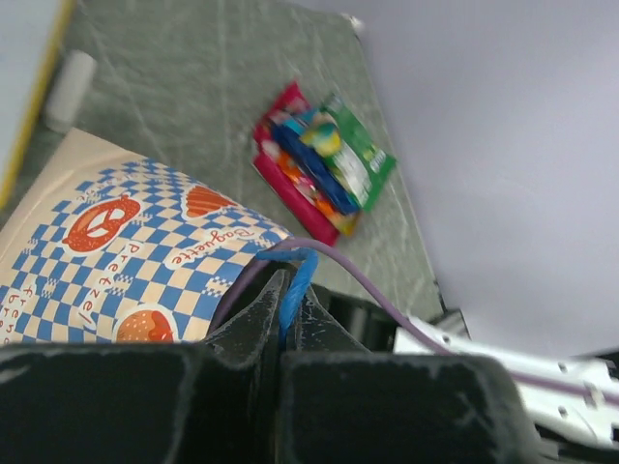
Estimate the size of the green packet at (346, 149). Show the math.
Physical size ≈ 16.5 cm
Edges: (316, 114), (381, 188)
Size in the image = √((381 - 316)² + (188 - 114)²) = 98 px
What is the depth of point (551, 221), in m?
0.676
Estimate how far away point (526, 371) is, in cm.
30.4
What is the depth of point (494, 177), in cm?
73.6
